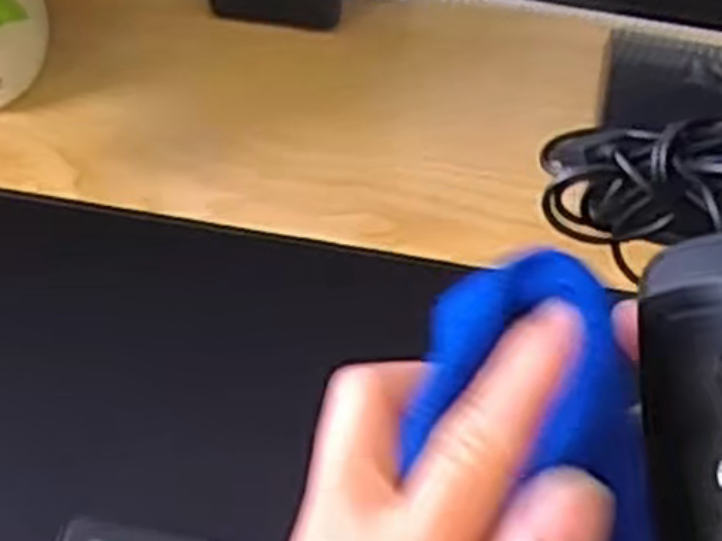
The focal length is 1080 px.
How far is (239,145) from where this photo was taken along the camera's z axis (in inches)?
22.90

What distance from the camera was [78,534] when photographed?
0.398 meters

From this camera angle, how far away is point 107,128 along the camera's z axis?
0.580 metres

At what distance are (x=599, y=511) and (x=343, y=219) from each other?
1.002ft

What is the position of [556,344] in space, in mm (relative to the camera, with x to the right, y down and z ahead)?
(43, 17, 255)

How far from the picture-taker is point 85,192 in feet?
1.768

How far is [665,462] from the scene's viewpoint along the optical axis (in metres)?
0.283

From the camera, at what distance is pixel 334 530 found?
0.884ft

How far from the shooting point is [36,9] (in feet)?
1.905

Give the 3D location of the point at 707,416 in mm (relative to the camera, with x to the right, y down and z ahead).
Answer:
(82, 36, 276)

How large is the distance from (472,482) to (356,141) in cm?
35.9

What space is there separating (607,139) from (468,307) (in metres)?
0.093

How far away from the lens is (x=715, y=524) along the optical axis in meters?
0.276

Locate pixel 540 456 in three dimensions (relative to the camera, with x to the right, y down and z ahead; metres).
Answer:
(0.039, 0.042, 0.251)

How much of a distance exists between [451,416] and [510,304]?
0.098 ft

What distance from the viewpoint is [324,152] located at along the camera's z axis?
0.582 metres

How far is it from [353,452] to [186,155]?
12.99 inches

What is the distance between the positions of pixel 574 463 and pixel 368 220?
30.0cm
